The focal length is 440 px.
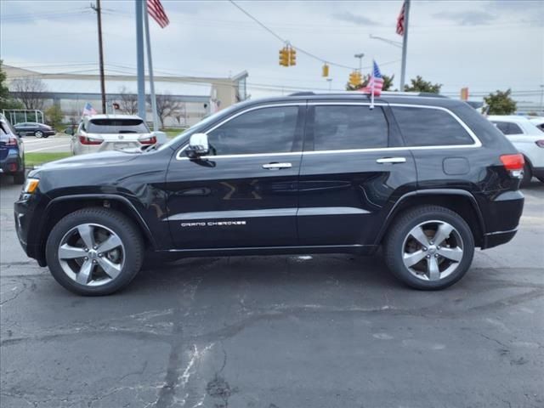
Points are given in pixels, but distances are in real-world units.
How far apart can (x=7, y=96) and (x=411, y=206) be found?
53.9 m

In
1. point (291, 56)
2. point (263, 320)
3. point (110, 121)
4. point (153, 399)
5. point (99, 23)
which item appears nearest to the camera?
point (153, 399)

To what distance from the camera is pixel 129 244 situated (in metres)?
3.93

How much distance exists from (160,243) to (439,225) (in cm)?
256

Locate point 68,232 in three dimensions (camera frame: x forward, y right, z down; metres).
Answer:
(3.91, -1.79, 0.25)

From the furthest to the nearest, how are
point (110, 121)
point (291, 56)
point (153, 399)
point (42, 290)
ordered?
point (291, 56) > point (110, 121) > point (42, 290) > point (153, 399)

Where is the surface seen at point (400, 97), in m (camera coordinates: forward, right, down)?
(4.27, 1.24, -1.02)

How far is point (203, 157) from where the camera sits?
12.9 ft

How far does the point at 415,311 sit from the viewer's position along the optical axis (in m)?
3.79

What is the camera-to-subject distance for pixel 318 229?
13.3 feet

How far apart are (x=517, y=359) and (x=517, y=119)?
30.8ft

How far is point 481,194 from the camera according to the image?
161 inches

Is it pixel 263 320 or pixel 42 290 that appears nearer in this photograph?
pixel 263 320

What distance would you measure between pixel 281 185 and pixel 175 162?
957 mm

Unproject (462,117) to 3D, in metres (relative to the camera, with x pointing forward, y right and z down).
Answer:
(4.20, 1.80, -0.81)

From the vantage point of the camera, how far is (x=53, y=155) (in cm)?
1686

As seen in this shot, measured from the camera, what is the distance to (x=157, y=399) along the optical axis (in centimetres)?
260

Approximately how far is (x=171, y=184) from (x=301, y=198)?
1151 millimetres

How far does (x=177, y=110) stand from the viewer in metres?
71.2

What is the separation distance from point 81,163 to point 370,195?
2.60 m

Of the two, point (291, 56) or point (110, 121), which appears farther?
point (291, 56)

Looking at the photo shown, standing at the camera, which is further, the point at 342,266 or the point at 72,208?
the point at 342,266

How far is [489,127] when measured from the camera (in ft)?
13.9
